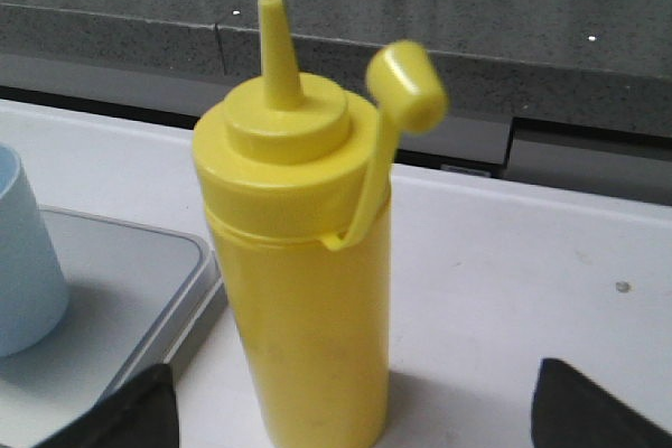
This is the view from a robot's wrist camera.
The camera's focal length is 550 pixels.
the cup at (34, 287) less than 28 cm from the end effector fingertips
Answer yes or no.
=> Yes
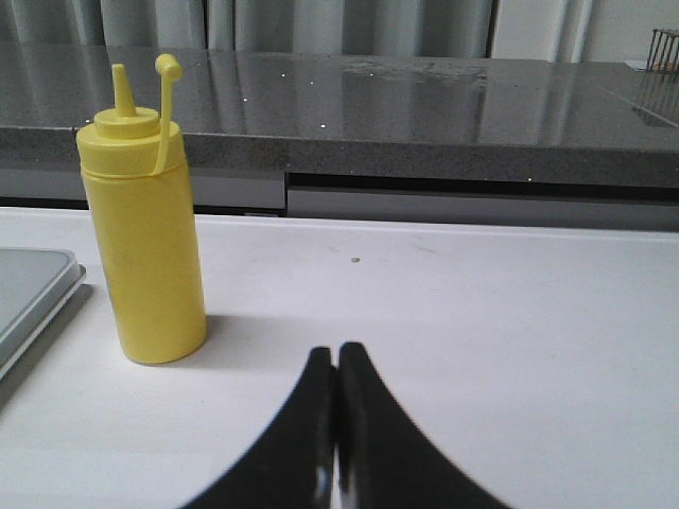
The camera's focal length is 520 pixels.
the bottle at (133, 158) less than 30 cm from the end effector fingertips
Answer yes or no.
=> Yes
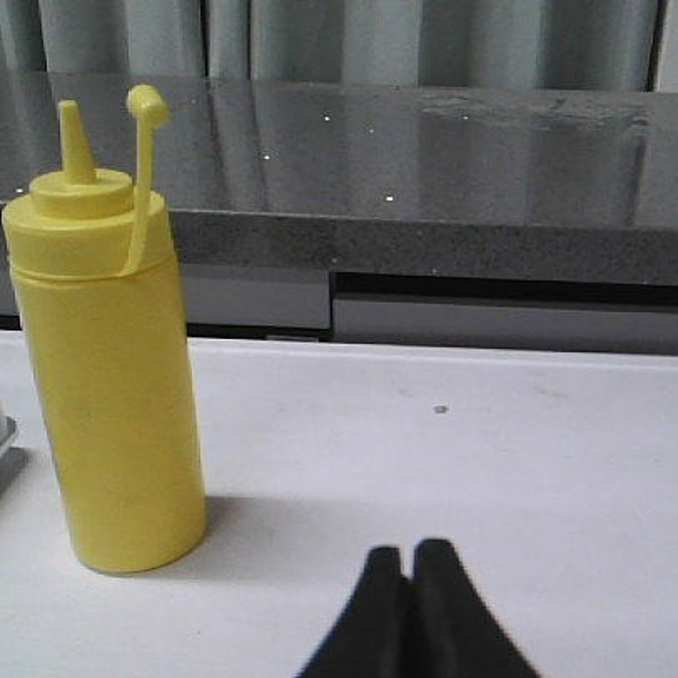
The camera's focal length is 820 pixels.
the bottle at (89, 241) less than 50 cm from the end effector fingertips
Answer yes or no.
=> Yes
